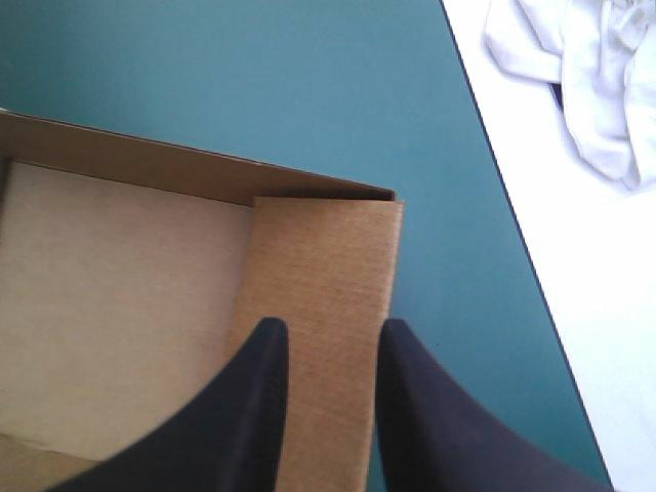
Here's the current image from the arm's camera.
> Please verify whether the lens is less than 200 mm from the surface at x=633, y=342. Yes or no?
no
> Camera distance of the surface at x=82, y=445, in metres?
0.288
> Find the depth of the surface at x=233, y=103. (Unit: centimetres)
34.1
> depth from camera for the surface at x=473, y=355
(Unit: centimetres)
31.8
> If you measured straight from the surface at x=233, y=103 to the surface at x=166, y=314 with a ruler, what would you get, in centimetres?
14.4
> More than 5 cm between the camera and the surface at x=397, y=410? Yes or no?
yes
